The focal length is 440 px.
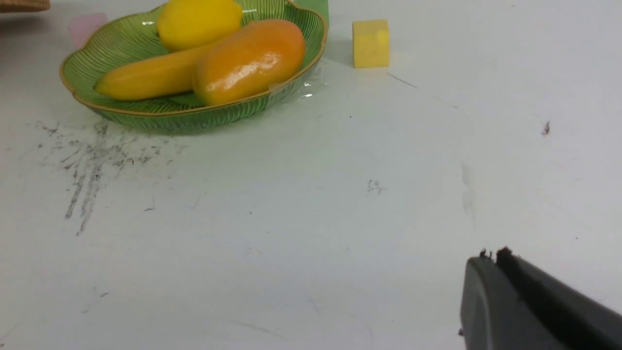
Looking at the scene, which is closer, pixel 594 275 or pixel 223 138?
pixel 594 275

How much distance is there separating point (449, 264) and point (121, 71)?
1.070 ft

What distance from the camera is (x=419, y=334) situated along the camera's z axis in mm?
230

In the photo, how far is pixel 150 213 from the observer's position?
0.31 m

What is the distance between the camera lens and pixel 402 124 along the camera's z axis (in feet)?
1.21

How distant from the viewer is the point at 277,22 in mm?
399

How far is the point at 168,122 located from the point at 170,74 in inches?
2.59

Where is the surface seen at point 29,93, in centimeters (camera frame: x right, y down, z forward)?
(-30.1, -9.3, 45.8)

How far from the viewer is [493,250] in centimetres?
26.6

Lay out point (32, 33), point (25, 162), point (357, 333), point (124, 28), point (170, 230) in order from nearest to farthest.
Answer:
1. point (357, 333)
2. point (170, 230)
3. point (25, 162)
4. point (124, 28)
5. point (32, 33)

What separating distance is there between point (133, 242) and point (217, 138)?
11.6cm

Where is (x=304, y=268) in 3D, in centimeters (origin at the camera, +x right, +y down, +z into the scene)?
(-1.0, 5.2, 26.7)

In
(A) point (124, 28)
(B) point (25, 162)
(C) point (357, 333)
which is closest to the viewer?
(C) point (357, 333)

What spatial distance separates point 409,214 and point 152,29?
358 millimetres

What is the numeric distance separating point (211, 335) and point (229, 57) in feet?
0.72

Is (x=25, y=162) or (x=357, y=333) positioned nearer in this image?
(x=357, y=333)

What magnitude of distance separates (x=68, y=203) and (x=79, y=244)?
0.154ft

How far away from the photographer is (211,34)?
1.405ft

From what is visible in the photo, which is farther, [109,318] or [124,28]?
[124,28]

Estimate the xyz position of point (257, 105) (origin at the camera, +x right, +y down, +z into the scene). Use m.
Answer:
(-0.052, -0.063, 0.361)

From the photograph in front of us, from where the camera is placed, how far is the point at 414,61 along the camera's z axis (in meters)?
0.45

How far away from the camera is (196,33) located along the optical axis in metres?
0.42

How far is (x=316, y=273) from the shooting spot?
26.4cm
